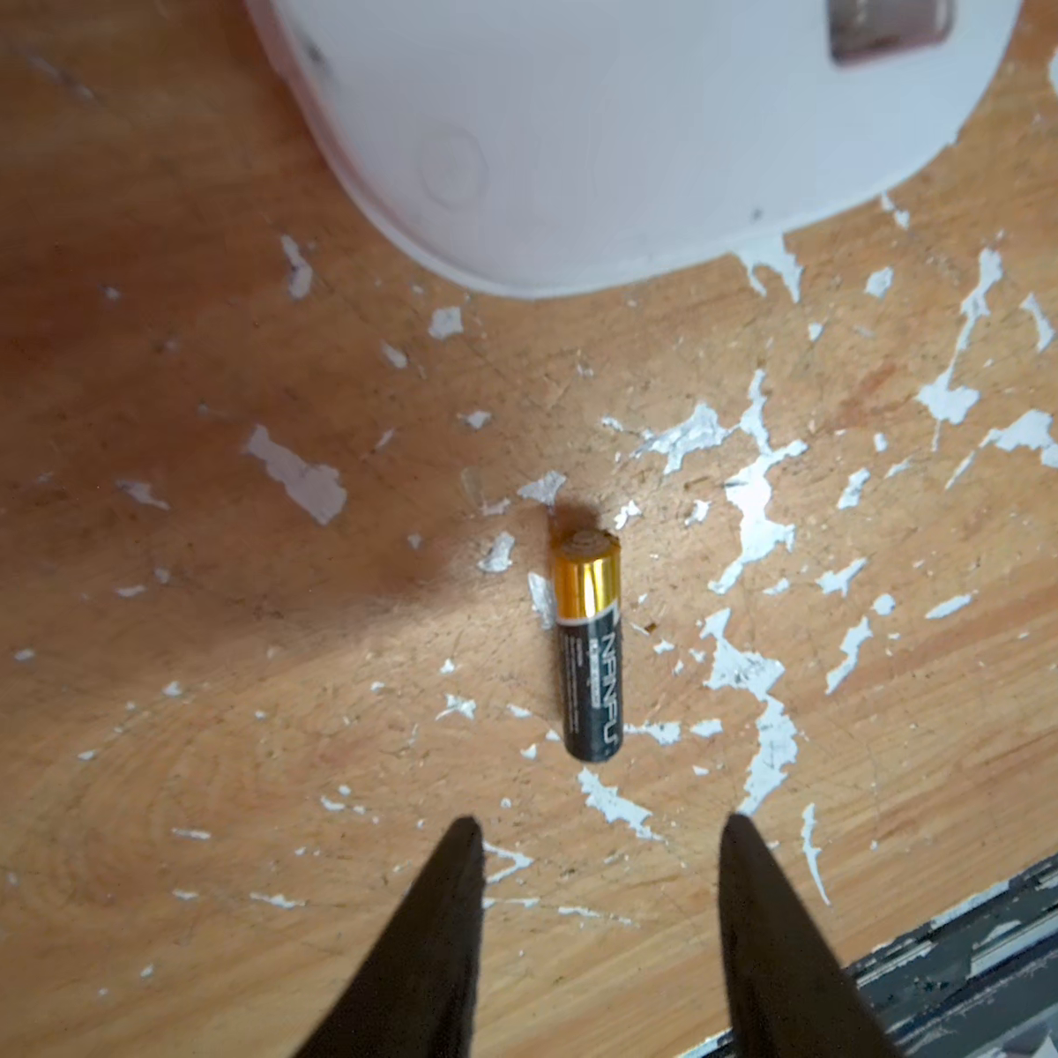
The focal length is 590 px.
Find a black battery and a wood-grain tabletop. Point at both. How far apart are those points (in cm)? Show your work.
Black battery: at (591, 660), depth ≈ 12.1 cm
Wood-grain tabletop: at (18, 459), depth ≈ 9.3 cm
Gap across the image ≈ 9.7 cm
Depth gap = 12.1 - 9.3 = 2.8 cm
Total distance = sqrt(gap across the image^2 + depth gap^2) = sqrt(9.7^2 + 2.8^2) = 10.1 cm
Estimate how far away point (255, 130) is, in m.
0.087
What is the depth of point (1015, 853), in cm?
22.6
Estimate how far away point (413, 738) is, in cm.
13.2
